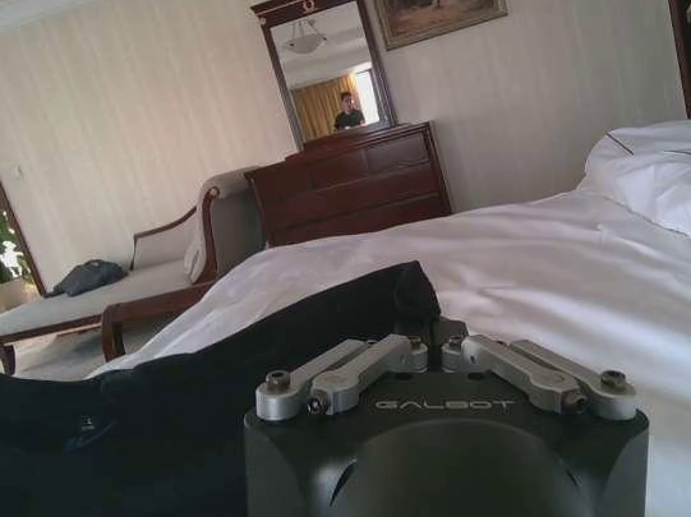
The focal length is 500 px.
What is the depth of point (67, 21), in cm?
344.0
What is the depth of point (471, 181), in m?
3.372
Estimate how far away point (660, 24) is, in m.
3.040
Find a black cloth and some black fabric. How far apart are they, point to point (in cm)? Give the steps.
Black cloth: pixel (345, 120), depth ≈ 334.6 cm
Black fabric: pixel (97, 273), depth ≈ 330.5 cm
Difference in the image plane ≈ 194.2 cm
Depth difference = 334.6 - 330.5 = 4.1 cm
Straight-line distance = √(difference in the image plane² + depth difference²) = √(194.2² + 4.1²) = 194.2 cm
